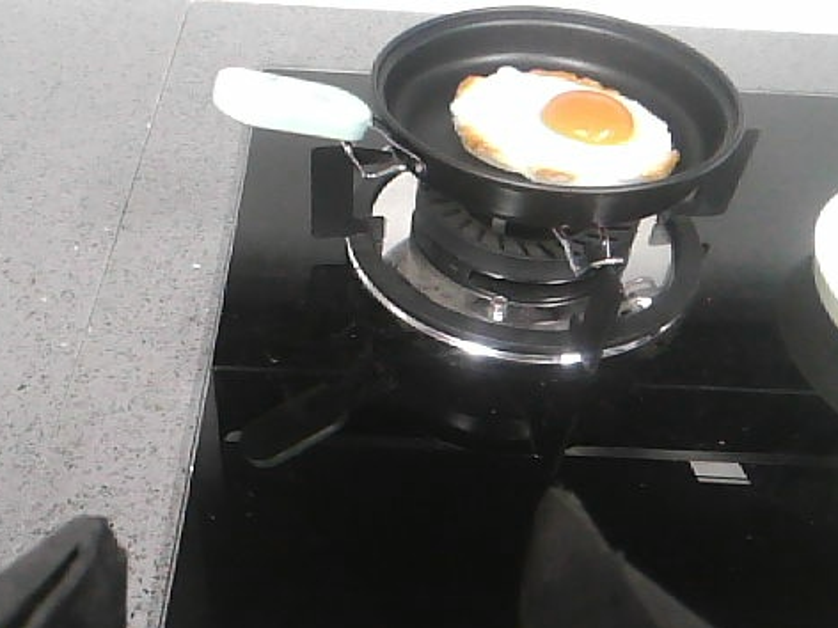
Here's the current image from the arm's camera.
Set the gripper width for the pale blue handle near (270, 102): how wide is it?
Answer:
2.0 cm.
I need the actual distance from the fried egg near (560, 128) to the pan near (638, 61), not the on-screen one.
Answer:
7.8 cm.
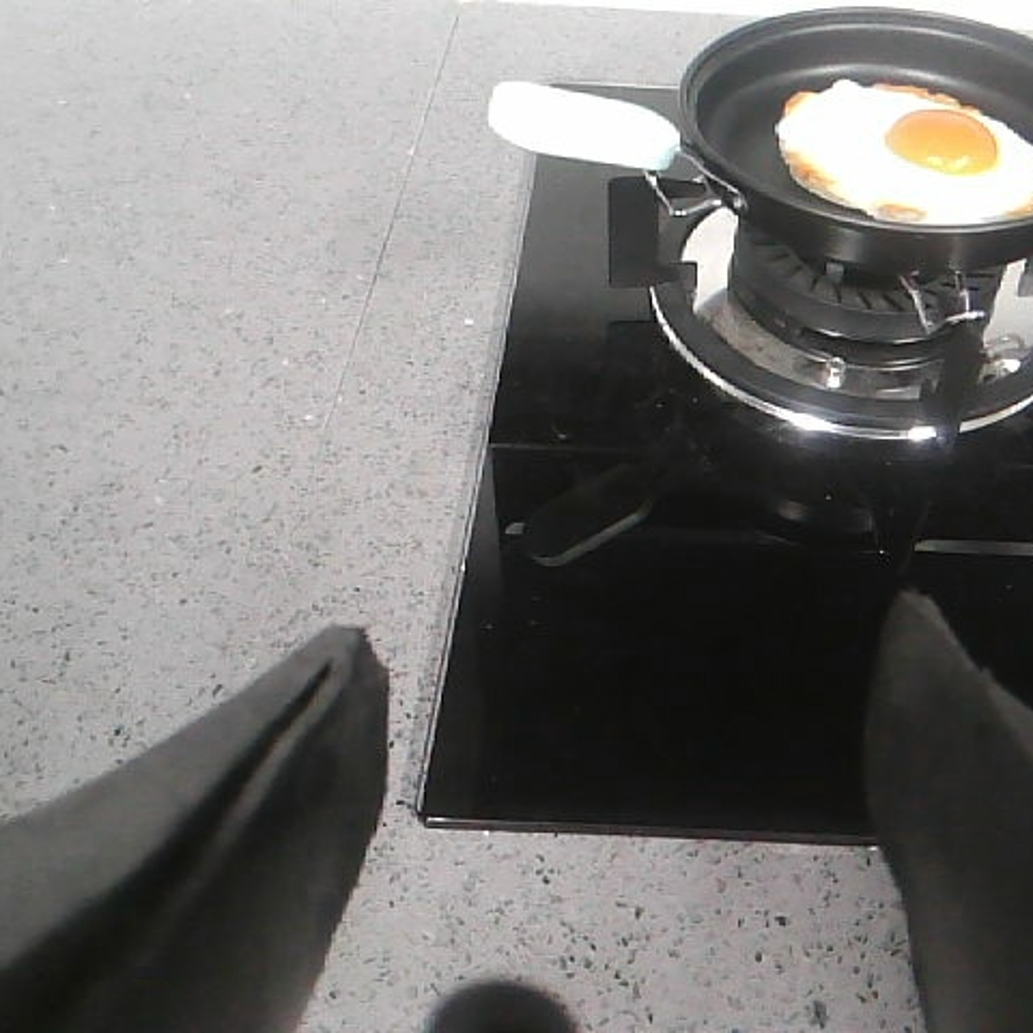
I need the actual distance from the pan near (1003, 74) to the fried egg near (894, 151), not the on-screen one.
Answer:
8.0 cm.
